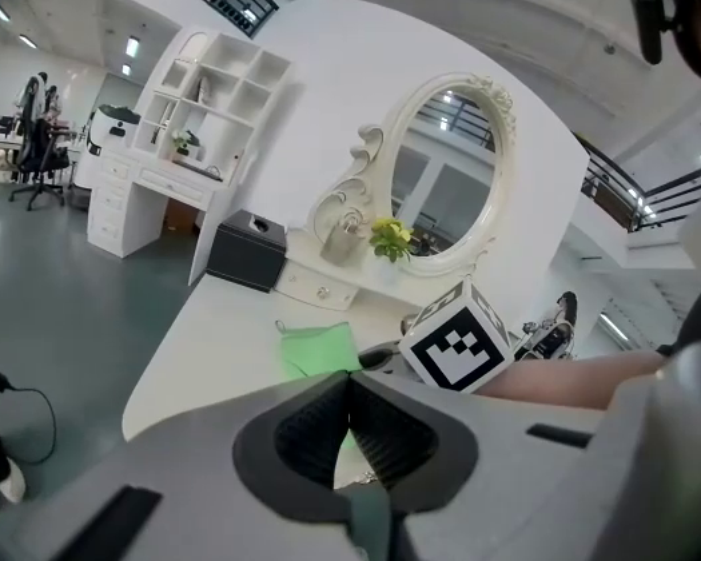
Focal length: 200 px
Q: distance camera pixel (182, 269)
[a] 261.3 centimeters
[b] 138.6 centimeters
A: [b]
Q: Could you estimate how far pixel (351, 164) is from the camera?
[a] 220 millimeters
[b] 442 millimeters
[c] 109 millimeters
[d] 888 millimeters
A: [b]
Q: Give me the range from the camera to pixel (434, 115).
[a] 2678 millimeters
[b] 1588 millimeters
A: [a]
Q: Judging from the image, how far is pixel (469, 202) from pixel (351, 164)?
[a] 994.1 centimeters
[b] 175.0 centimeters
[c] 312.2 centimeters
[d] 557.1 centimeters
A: [c]
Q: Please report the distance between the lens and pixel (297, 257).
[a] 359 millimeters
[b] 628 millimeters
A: [a]
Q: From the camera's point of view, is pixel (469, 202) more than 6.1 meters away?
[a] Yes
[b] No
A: [b]
